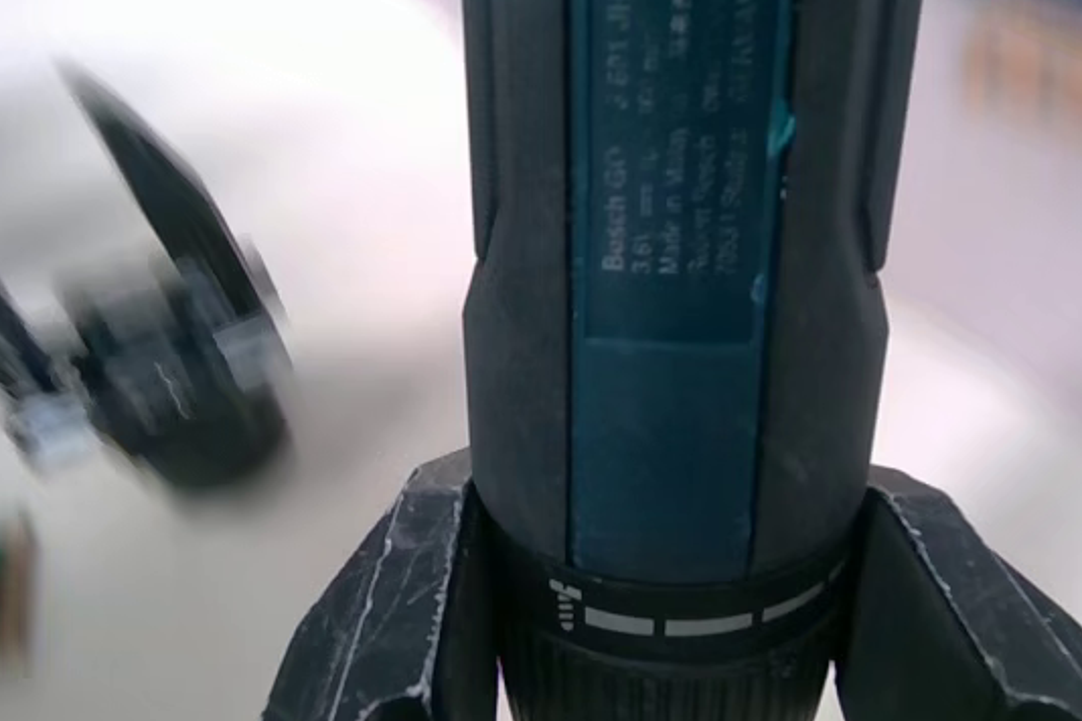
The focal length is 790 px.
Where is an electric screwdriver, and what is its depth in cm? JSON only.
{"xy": [689, 67], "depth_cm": 5.6}
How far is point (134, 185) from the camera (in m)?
0.22
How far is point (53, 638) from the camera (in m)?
0.24
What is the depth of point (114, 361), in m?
0.23
